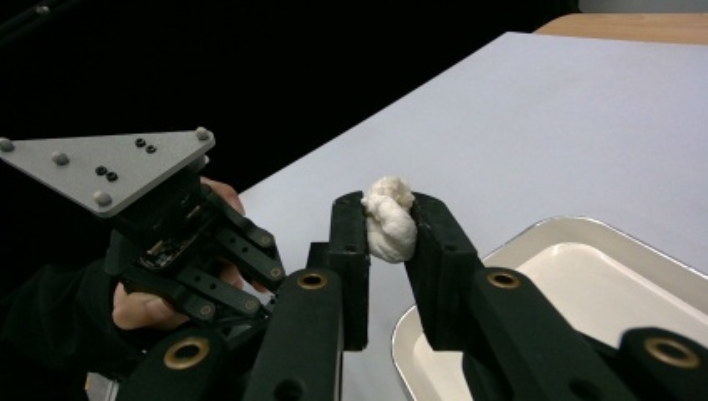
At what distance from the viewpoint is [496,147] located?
1.123ft

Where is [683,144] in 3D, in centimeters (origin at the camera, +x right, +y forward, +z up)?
(23.0, 25.1, 3.9)

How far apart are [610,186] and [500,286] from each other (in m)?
0.240

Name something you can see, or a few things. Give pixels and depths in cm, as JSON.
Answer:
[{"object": "marshmallow", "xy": [389, 219], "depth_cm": 9.1}]

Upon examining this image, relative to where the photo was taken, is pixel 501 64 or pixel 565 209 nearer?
pixel 565 209

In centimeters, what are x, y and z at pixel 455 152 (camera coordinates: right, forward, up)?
(10.3, 36.6, 4.7)

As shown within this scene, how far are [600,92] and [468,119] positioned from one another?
12.3 cm

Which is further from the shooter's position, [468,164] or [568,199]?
[468,164]

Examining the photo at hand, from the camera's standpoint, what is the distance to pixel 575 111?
0.332 metres

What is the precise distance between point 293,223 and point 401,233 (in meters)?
0.318

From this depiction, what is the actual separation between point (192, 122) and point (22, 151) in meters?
0.877

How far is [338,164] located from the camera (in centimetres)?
45.4

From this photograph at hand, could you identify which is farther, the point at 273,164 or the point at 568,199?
the point at 273,164

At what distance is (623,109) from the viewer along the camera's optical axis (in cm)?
30.5

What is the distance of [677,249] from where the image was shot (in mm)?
201

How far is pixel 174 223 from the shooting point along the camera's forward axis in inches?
7.08

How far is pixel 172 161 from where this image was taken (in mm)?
160

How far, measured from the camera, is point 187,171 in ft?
0.574
